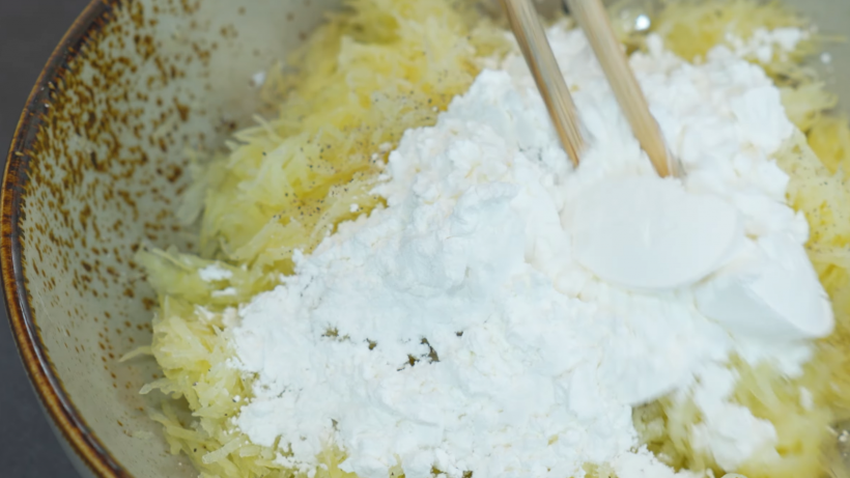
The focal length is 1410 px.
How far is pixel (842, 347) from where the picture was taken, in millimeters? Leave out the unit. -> 274
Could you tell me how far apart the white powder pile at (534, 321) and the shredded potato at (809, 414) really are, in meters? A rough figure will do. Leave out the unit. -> 0.06
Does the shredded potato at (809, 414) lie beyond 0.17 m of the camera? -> Yes.
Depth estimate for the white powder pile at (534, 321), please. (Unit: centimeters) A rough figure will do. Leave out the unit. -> 25
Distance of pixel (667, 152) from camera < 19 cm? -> No.
